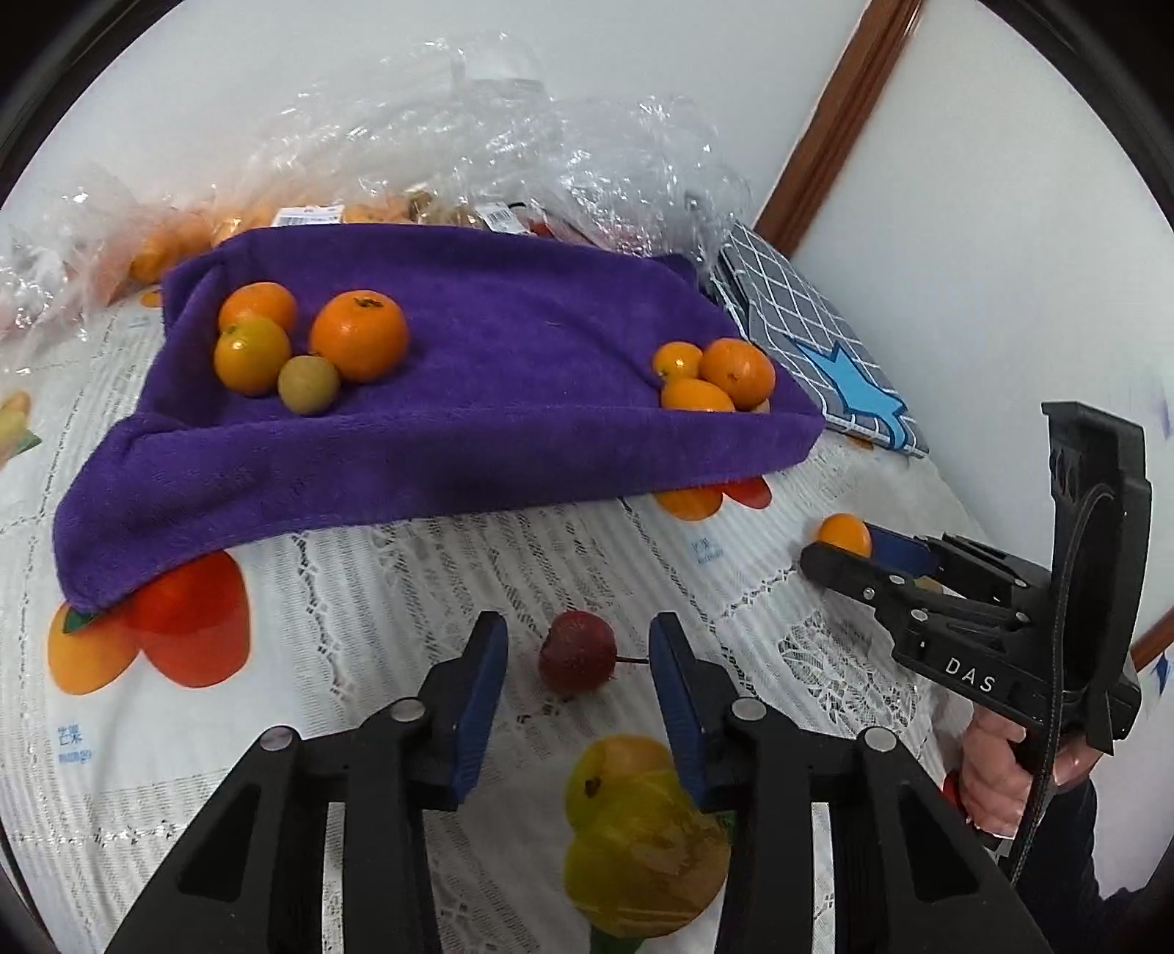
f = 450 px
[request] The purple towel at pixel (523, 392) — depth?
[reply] Roughly 20.5 cm.
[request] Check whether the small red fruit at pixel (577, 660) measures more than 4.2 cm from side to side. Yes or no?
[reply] no
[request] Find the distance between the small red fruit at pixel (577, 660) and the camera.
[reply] Around 11.7 cm.
